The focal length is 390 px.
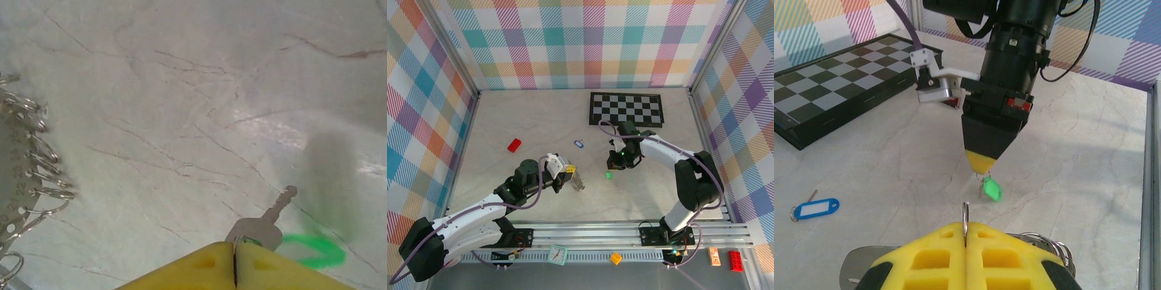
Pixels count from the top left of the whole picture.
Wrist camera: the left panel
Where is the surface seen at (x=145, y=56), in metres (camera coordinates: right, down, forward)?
(-0.018, -0.034, 0.152)

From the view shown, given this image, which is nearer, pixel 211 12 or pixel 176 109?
pixel 211 12

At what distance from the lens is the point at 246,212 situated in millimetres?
154

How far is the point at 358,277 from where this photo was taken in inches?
5.35

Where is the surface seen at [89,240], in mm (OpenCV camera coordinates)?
(-59, 54, 233)

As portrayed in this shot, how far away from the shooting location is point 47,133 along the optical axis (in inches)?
8.38

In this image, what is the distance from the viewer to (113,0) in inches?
5.90

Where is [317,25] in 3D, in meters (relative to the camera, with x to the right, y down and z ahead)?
(0.036, -0.035, 0.108)

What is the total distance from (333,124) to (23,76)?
160 millimetres

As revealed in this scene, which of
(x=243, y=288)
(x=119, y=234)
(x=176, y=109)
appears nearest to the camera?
(x=243, y=288)

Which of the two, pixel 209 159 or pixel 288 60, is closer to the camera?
pixel 288 60

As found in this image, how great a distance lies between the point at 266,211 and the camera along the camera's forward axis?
0.14 m

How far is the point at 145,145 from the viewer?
0.17m

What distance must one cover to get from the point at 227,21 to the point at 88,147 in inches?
4.10

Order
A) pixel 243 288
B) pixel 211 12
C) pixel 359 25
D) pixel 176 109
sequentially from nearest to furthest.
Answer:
pixel 243 288
pixel 359 25
pixel 211 12
pixel 176 109

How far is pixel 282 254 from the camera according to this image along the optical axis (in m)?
0.15

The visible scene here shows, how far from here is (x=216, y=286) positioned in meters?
0.07

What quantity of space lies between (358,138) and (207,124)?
0.06m

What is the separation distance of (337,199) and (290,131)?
0.03 meters

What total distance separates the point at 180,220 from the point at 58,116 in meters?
0.08

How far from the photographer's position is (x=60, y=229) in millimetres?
247
